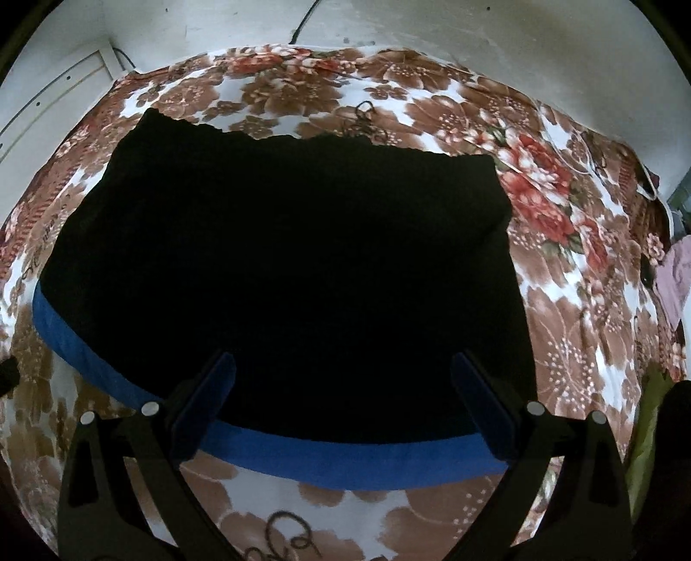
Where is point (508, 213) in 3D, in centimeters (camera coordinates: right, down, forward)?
(17.0, -6.8, 23.3)

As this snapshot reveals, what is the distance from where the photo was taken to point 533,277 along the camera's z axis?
0.28 m

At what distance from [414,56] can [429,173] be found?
0.46m

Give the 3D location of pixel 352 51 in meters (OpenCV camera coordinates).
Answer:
(0.016, -0.548, 0.461)

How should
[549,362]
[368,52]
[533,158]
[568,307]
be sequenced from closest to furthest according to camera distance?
[549,362] → [568,307] → [533,158] → [368,52]

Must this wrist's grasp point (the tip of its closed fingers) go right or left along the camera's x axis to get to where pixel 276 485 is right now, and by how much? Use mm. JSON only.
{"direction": "left", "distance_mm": 53}

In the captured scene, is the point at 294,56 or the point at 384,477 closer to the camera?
the point at 384,477

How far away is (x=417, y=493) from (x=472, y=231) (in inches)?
9.05

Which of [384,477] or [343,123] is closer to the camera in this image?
[384,477]

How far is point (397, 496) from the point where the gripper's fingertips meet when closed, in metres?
0.14

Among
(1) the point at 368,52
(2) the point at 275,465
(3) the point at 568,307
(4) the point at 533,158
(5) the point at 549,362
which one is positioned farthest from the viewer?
(1) the point at 368,52

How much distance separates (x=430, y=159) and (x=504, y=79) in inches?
19.62

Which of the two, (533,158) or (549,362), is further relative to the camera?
(533,158)

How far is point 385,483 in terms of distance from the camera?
134mm

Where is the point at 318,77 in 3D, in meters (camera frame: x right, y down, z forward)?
(-0.058, -0.435, 0.449)

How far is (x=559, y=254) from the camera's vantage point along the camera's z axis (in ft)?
0.98

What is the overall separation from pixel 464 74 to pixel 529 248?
1.439 ft

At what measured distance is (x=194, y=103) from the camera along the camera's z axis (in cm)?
40.1

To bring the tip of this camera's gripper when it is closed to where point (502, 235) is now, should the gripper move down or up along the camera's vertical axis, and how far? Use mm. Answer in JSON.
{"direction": "up", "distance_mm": 78}

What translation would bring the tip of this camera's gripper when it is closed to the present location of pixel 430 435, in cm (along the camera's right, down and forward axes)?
(5.5, 6.6, 1.5)

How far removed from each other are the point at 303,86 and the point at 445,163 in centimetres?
38.1

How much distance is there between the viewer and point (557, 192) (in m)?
0.37

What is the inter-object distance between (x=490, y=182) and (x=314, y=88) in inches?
15.93

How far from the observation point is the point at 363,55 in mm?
456

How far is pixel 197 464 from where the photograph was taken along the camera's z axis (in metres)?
0.14

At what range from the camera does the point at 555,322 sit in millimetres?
249

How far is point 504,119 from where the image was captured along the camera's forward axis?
406 mm
